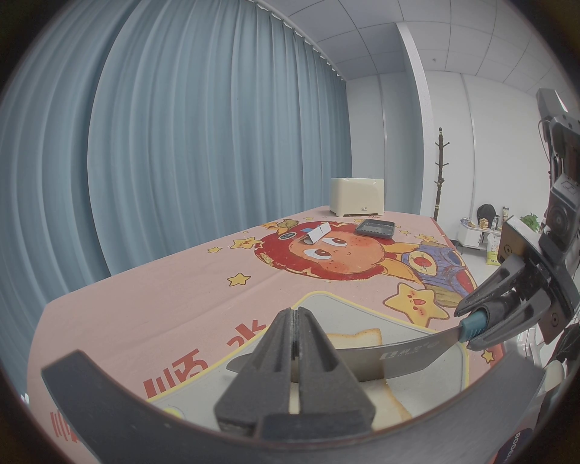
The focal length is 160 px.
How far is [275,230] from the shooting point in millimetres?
497

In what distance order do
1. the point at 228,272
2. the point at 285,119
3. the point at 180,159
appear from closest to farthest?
the point at 228,272 → the point at 180,159 → the point at 285,119

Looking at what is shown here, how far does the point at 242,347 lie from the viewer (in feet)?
0.415

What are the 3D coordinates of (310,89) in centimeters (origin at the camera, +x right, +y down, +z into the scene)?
(23.2, -164.4, 142.0)

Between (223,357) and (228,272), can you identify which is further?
(228,272)

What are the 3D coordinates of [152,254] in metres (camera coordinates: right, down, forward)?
(-0.704, 0.119, 0.637)

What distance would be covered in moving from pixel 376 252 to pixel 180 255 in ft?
1.487

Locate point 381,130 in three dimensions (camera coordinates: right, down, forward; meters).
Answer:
(1.556, -1.706, 2.139)

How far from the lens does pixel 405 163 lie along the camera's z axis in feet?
6.737

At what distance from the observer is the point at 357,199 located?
0.614m

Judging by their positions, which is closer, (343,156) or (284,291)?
(284,291)

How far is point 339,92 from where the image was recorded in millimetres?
1985

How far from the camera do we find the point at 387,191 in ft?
7.726

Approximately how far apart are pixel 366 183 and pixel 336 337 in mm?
616

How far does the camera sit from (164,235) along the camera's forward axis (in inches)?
28.69

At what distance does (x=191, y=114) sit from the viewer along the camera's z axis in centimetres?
68.6

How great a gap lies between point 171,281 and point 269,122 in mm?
1319

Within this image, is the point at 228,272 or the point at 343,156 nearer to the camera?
the point at 228,272

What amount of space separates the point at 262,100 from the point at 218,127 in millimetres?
493

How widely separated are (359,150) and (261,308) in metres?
3.041

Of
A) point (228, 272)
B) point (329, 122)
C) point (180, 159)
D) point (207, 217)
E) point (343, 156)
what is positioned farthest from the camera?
point (343, 156)

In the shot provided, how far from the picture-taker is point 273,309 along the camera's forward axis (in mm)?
179

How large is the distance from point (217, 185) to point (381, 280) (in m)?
0.971
